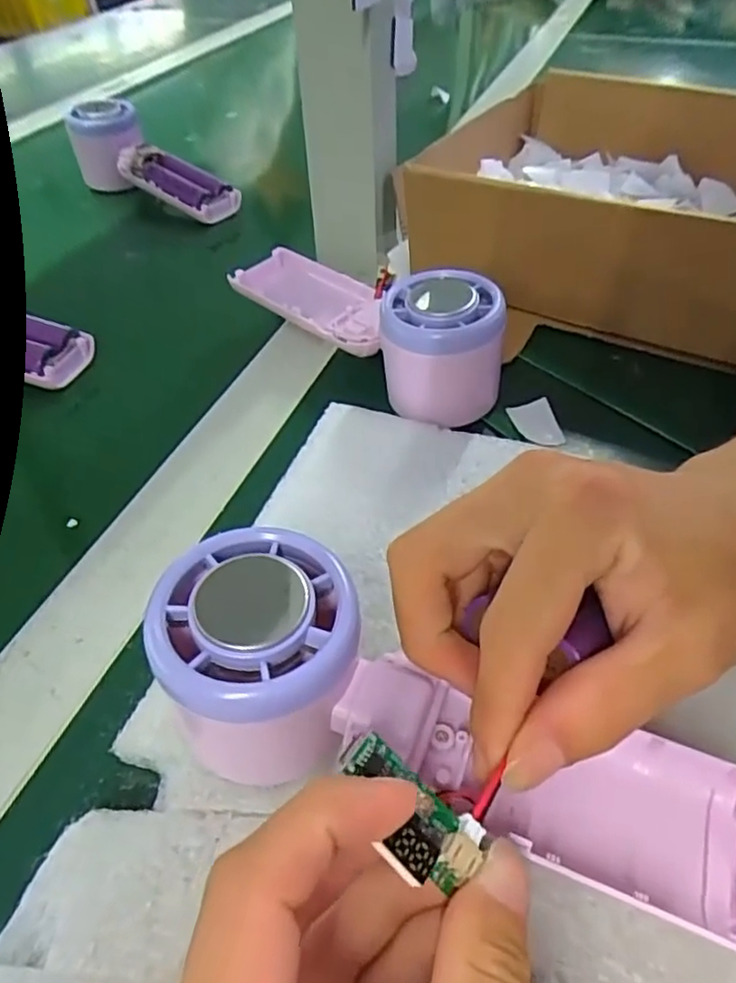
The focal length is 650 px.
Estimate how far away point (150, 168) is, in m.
0.490
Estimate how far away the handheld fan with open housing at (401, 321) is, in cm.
33.0
